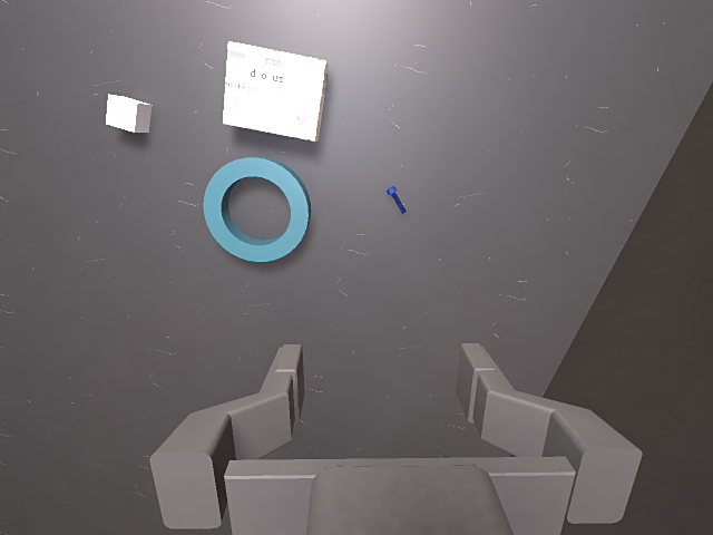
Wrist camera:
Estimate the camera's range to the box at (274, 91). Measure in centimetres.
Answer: 38 centimetres
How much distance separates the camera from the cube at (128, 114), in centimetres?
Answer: 39 centimetres
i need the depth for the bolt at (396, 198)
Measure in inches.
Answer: 17 inches
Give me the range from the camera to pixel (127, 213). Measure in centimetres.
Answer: 45 centimetres
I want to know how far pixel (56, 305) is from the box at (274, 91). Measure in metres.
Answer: 0.39 metres
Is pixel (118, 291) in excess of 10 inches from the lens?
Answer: yep
